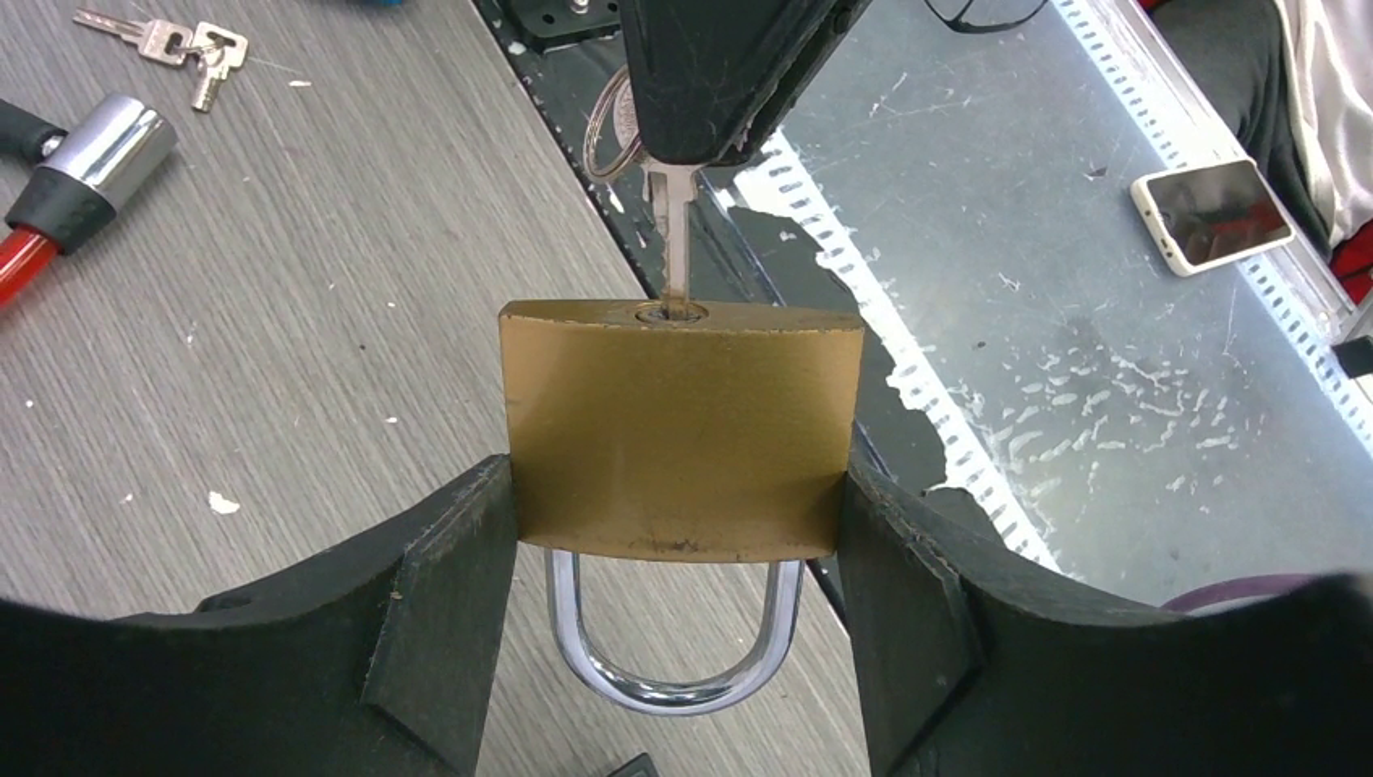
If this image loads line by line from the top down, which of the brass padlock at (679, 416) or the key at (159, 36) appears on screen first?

the key

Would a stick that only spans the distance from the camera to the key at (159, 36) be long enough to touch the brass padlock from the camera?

yes

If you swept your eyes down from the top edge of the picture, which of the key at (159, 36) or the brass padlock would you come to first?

the key

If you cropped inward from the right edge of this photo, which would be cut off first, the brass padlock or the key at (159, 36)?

the brass padlock

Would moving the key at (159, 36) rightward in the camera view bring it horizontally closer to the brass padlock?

yes

